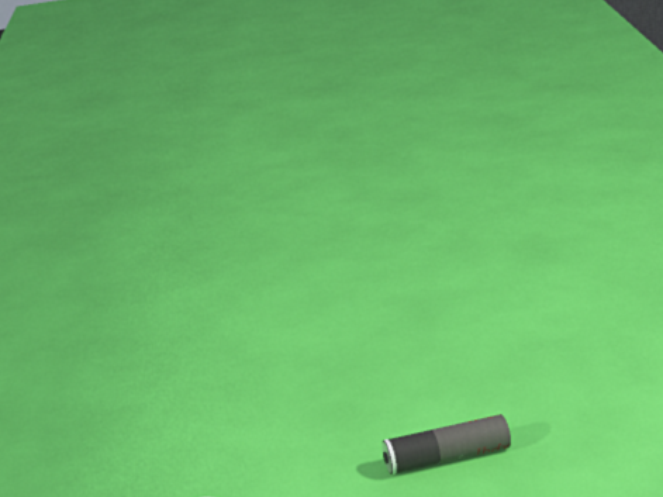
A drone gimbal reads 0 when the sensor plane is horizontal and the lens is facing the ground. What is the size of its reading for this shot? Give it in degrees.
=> about 67°
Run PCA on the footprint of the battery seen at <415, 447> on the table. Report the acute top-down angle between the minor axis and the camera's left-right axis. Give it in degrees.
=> about 78°
